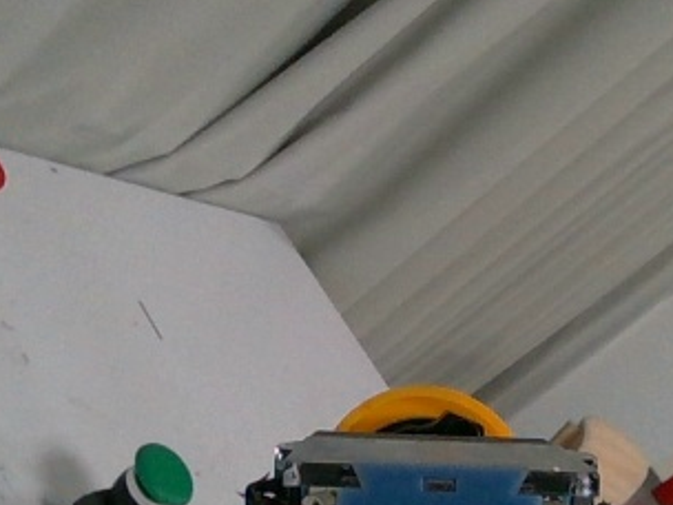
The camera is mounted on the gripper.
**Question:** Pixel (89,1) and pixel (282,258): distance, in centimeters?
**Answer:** 48.3 cm

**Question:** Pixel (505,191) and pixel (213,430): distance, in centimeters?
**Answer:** 61.9 cm

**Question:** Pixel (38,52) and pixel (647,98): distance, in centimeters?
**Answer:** 81.2 cm

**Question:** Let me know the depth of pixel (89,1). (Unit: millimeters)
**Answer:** 598 mm

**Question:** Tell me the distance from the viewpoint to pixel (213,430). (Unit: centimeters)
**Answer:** 66.3 cm

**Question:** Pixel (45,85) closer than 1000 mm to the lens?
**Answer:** Yep

